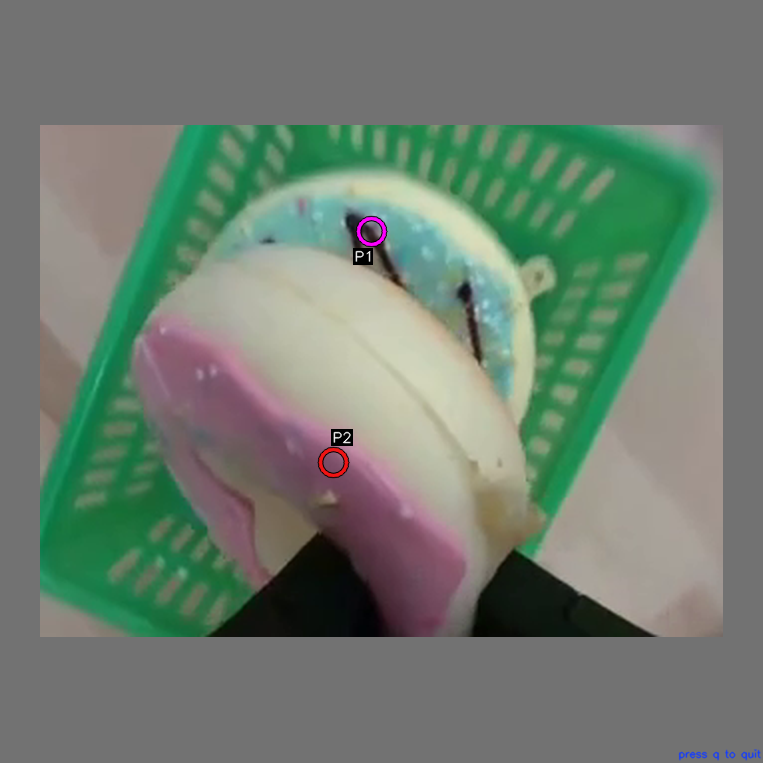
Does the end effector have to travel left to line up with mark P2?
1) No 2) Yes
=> 2
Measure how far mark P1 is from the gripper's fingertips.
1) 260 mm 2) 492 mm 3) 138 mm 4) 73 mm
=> 4
